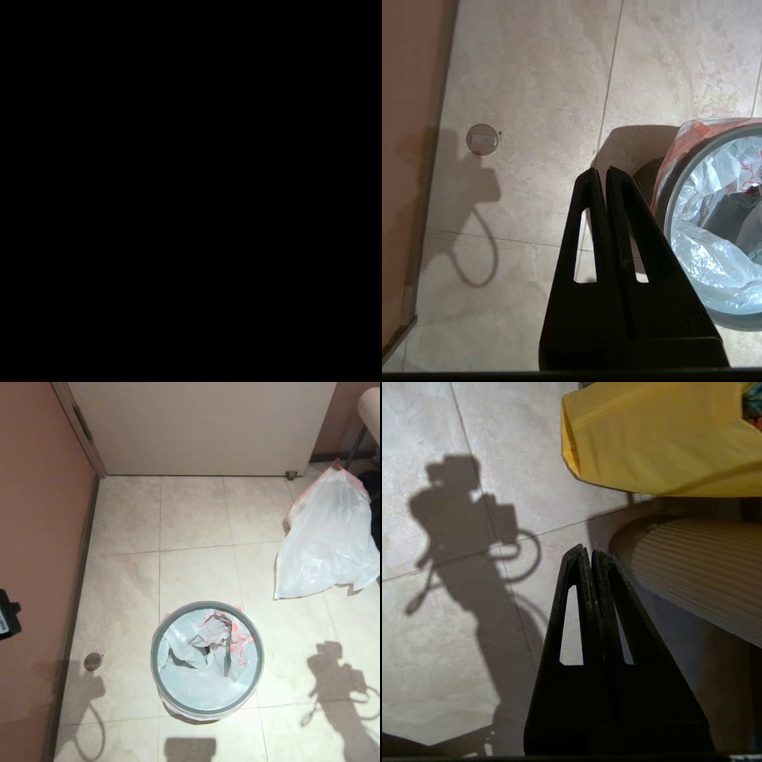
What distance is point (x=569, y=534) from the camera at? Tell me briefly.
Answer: About 67.0 centimetres.
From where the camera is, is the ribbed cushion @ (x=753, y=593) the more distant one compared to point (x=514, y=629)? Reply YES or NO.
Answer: NO
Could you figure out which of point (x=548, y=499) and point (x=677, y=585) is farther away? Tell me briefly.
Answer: Farther: point (x=548, y=499)
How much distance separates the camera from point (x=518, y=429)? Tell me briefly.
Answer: Depth: 57.3 centimetres.
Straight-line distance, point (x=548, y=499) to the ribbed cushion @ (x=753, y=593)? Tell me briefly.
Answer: Estimated: 37.2 centimetres.
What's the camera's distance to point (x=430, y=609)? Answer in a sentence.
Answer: It's 60.5 centimetres away.
